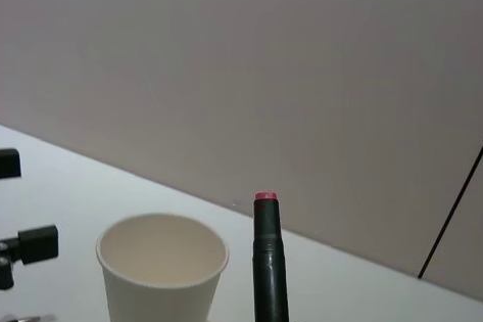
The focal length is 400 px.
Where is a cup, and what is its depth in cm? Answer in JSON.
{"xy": [161, 260], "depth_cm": 31.6}
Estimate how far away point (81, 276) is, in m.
0.39
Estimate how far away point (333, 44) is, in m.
0.42
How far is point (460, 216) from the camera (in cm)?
45.6
